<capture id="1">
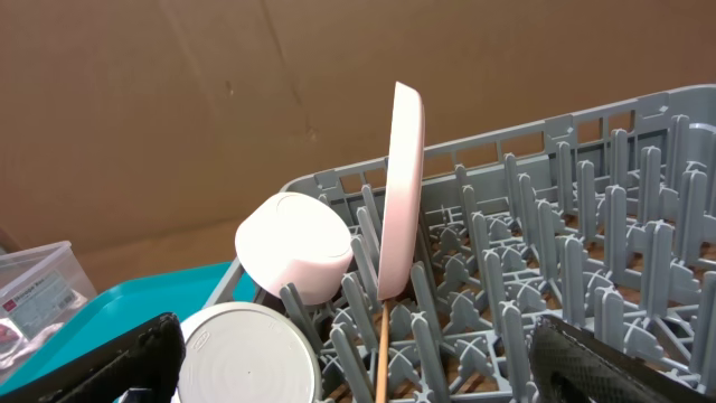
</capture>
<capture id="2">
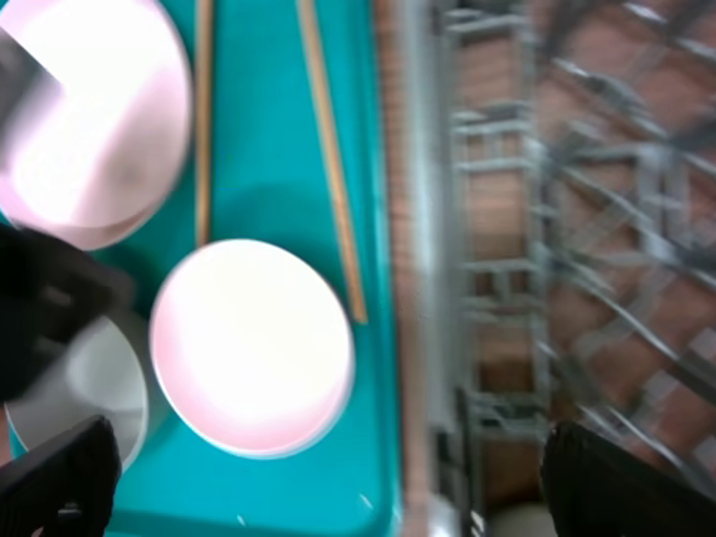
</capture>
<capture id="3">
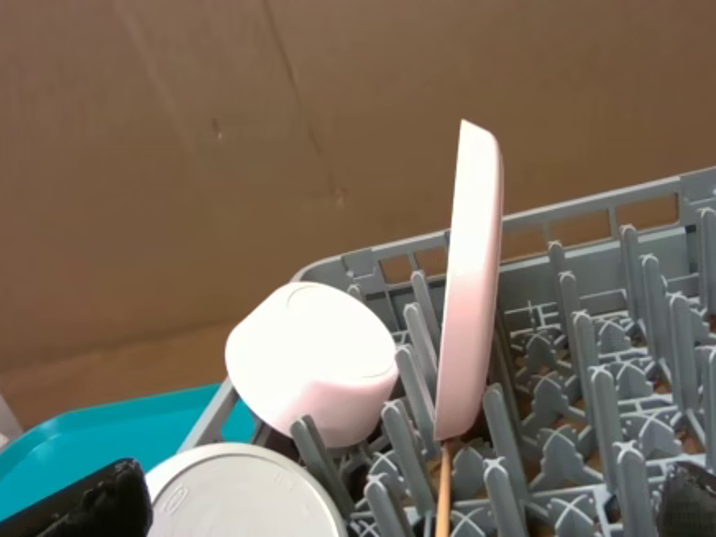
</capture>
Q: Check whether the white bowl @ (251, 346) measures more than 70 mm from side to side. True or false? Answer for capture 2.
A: True.
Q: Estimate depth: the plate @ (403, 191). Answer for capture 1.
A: Roughly 234 mm.
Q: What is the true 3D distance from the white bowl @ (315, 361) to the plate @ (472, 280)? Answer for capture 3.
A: About 137 mm apart.
